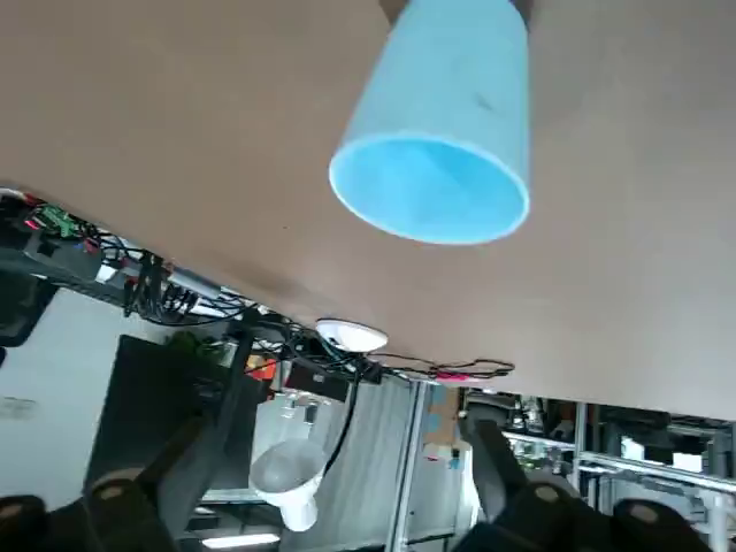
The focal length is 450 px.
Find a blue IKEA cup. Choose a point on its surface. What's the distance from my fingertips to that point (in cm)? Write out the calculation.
Where the fingertips would meet: pixel (346, 427), depth ≈ 15.6 cm
Blue IKEA cup: pixel (430, 161), depth ≈ 19.8 cm
Ahead = object depth - fingertip depth = 19.8 - 15.6 = 4.2 cm
Right of the fingertips ≈ 3.5 cm
Down from the fingertips ≈ -10.4 cm
Distance = √(ahead² + right² + down²) = √(4.2² + 3.5² + (-10.4)²) = 11.7 cm
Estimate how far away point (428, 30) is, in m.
0.16
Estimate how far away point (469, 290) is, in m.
0.51
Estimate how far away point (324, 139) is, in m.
0.29
